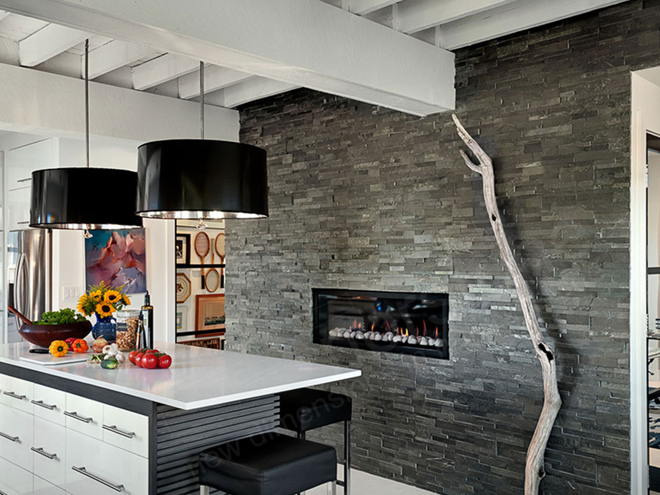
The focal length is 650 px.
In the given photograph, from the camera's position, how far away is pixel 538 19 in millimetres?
3191

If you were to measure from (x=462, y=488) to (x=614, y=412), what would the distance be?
1.05 metres

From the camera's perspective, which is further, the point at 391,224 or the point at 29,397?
the point at 391,224

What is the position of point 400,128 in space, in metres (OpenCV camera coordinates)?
(0.44, -0.74, 4.06)

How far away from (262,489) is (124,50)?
2765mm

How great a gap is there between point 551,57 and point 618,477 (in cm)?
212

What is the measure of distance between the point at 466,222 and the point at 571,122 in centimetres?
79

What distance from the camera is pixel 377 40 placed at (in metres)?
3.30

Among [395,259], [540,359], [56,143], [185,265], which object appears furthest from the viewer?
[185,265]

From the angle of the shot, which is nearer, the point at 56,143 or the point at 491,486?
the point at 491,486

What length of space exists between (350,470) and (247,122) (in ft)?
8.98

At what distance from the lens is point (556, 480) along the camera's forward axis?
332 centimetres

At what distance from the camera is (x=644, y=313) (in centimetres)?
321

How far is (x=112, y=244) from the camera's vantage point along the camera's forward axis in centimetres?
553

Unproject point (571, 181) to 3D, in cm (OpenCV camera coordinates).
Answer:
(122, -34, 328)

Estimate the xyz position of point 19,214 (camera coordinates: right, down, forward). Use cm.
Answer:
(-274, -29, 576)

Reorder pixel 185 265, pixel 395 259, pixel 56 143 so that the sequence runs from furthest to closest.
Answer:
pixel 185 265 → pixel 56 143 → pixel 395 259

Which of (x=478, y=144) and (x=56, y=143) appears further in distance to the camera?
(x=56, y=143)

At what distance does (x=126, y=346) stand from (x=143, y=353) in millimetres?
353

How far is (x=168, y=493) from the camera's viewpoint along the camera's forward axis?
2.64m

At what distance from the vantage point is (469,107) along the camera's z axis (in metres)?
3.71

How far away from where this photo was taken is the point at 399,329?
413 centimetres

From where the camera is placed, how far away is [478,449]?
12.0ft
